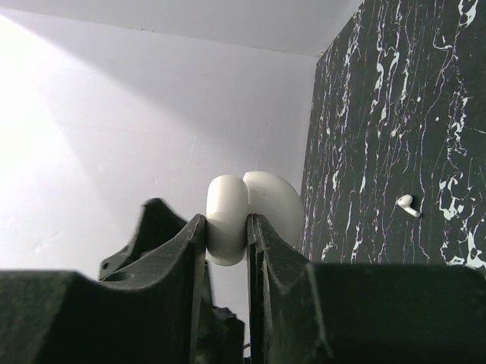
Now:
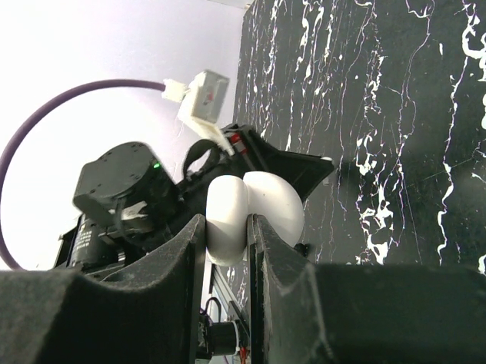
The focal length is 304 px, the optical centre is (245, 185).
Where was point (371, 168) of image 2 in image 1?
[457, 213]
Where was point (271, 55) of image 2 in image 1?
[345, 99]
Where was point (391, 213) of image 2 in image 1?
[484, 264]
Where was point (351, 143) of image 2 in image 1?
[432, 185]
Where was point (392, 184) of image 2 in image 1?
[484, 231]
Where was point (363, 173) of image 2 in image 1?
[448, 217]
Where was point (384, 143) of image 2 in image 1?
[472, 186]
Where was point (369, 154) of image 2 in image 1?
[454, 198]
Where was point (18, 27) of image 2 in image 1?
[126, 86]
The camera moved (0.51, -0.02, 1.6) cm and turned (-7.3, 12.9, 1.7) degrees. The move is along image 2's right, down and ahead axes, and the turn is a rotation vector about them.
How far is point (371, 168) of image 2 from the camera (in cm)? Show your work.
In image 1: (457, 213)
Lens distortion: small
With the camera's turn undone = (457, 213) rotated by (7.3, -12.9, -1.7) degrees = (368, 168)
Disparity in x = 368 - 371 = -3 px, too small to triangulate
Depth by eye ≈ 29.5 cm
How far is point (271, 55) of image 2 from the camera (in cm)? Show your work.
In image 1: (345, 99)
Lens distortion: small
With the camera's turn undone = (345, 99) rotated by (7.3, -12.9, -1.7) degrees = (273, 58)
Disparity in y = 58 - 55 = 3 px, too small to triangulate
Depth by eye ≈ 58.4 cm
